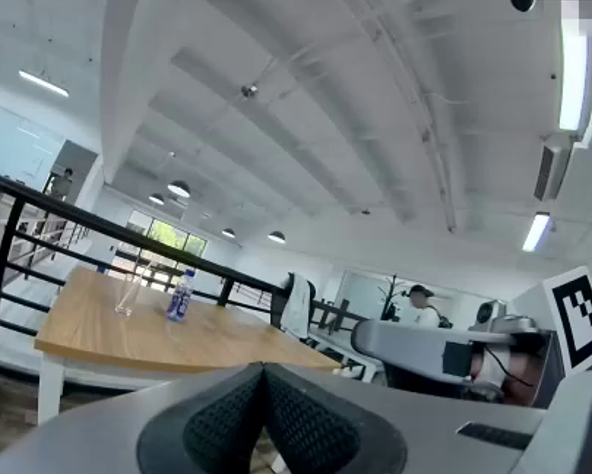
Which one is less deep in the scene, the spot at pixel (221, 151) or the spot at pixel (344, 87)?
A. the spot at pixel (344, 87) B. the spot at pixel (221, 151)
A. the spot at pixel (344, 87)
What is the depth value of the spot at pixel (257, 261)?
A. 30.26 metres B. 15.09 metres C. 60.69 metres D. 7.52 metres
D. 7.52 metres
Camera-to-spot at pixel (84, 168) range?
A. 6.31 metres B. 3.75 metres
B. 3.75 metres
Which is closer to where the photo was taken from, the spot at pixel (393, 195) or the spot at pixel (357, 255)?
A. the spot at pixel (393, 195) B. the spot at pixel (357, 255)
A. the spot at pixel (393, 195)
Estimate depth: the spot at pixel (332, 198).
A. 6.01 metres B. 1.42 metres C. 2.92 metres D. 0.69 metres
A. 6.01 metres
